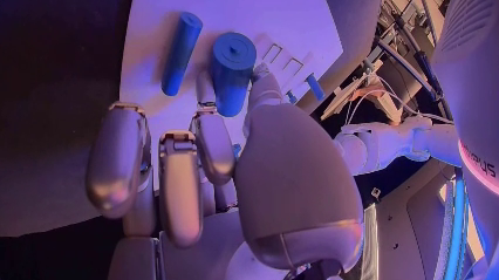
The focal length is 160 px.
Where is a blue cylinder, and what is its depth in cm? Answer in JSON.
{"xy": [190, 26], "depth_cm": 7.9}
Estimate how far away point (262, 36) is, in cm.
13.9
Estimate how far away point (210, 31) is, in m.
0.11
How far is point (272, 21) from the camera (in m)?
0.13
